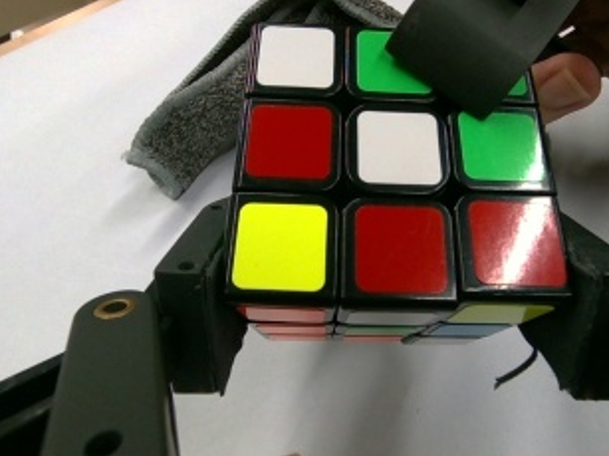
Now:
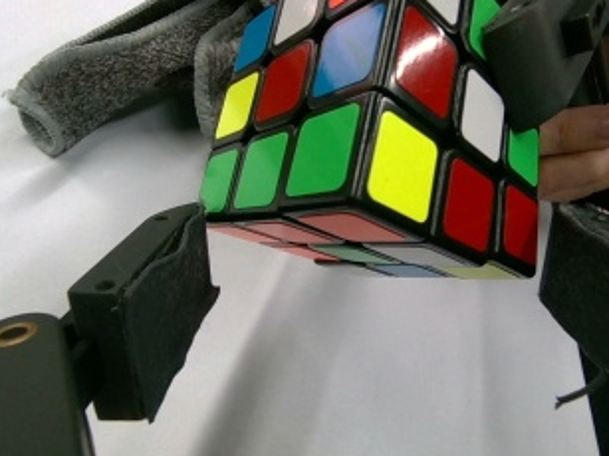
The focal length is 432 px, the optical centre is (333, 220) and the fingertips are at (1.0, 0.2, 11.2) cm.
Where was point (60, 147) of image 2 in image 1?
[178, 190]
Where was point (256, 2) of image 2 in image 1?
[330, 1]
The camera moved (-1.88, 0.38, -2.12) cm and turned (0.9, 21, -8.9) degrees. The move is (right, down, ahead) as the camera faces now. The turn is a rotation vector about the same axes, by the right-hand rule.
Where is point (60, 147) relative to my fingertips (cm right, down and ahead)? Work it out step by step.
In image 1: (178, 190)
Lens distortion: small
Without the rotation = (178, 190) rotated by (-0.9, -21, 8.9) degrees = (-29, 147)
Parallax in x = -29 - 60 = -89 px
Pixels from centre = -29 - 333 = -362 px
Depth = (focal length · move right - pixels from centre · move ahead) / parallax = (432 · (-1.88) - (-362) · (-2.12)) / (-89) = (-812.16 - 767.44) / (-89) = -1579.6 / (-89) = 17.7 cm
Right of the camera ≈ -11.3 cm
Down from the camera ≈ -3.0 cm
Offset = (right, down, depth) - fingertips = (-11.3, -3.0, 17.7) - (1.0, 0.2, 11.2) = (-12.3, -3.2, 6.5) cm
Would the fingertips close on that exact spot? no
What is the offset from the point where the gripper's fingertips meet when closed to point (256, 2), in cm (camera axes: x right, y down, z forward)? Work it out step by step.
In image 1: (330, 1)
Lens distortion: small
Without the rotation = (330, 1) rotated by (-0.9, -21, 8.9) degrees = (202, -13)
Parallax in x = 202 - 256 = -54 px
Pixels from centre = 202 - 333 = -131 px
Depth = (focal length · move right - pixels from centre · move ahead) / parallax = (432 · (-1.88) - (-131) · (-2.12)) / (-54) = (-812.16 - 277.72) / (-54) = -1089.88 / (-54) = 20.2 cm
Right of the camera = (x - centre x) · depth / focal length = (256 - 333) · 20.2 / 432 = -3.6 cm
Down from the camera = (y - centre y) · depth / focal length = (2 - 220) · 20.2 / 432 = -10.2 cm
Offset = (right, down, depth) - fingertips = (-3.6, -10.2, 20.2) - (1.0, 0.2, 11.2) = (-4.6, -10.4, 9.0) cm
Would the fingertips close on that exact spot? no
